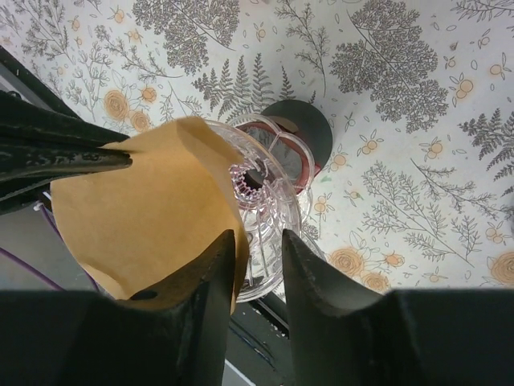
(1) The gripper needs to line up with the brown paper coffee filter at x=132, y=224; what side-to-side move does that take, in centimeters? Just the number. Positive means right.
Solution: -6.4
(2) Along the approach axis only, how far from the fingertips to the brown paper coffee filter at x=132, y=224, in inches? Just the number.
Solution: 0.5
